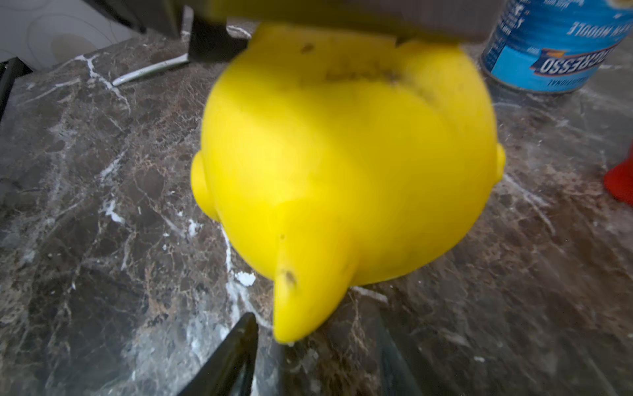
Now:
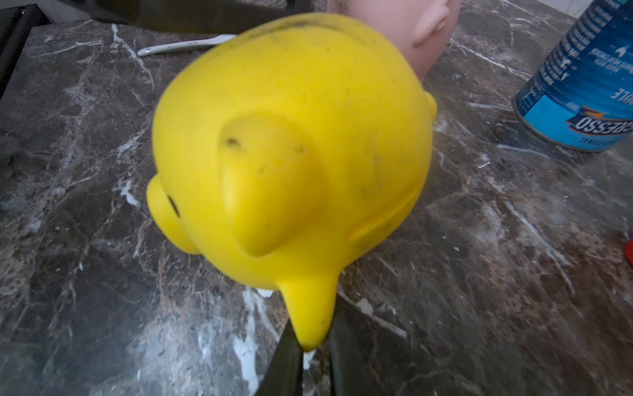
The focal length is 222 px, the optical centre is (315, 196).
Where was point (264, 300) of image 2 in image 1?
[247, 288]
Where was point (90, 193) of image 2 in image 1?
[78, 218]
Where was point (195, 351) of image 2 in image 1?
[184, 346]
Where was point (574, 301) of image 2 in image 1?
[555, 240]
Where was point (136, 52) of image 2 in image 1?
[112, 83]
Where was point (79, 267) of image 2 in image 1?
[72, 287]
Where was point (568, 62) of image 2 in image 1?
[521, 8]
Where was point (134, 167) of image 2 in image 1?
[116, 188]
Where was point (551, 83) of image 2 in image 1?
[509, 33]
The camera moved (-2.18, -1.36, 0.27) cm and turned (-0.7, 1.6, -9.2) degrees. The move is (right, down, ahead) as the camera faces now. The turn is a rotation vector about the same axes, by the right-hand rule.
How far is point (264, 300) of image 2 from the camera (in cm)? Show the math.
Same point in image 1: (247, 288)
Lens distortion: small, but non-square pixels can throw off triangulation
Depth by eye ≈ 12.5 cm
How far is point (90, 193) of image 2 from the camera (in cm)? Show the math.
Same point in image 1: (78, 218)
Lens distortion: small
Without the rotation = (78, 218) rotated by (0.7, -1.6, 9.2) degrees = (64, 176)
Shift in x = 64 - 90 = -26 px
Pixels from centre = 64 - 315 = -251 px
Depth = (focal length · move right - pixels from centre · move ahead) / shift = (222 · (-2.18) - (-251) · 0.27) / (-26) = (-483.96 - (-67.77)) / (-26) = -416.19 / (-26) = 16.0 cm
